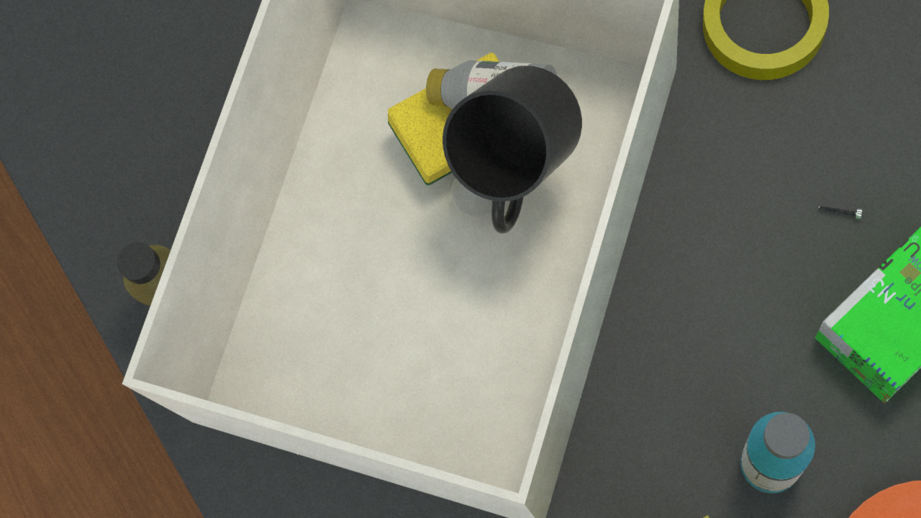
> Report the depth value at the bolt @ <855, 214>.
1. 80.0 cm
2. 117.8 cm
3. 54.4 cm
2. 117.8 cm
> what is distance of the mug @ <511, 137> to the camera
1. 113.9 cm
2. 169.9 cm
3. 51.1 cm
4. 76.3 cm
1. 113.9 cm
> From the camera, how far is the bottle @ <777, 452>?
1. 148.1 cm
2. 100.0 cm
2. 100.0 cm
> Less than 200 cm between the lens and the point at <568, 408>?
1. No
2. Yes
2. Yes
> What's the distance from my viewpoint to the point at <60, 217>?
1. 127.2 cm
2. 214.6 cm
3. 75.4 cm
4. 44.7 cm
1. 127.2 cm
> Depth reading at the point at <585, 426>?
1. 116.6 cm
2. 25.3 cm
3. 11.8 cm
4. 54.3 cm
1. 116.6 cm
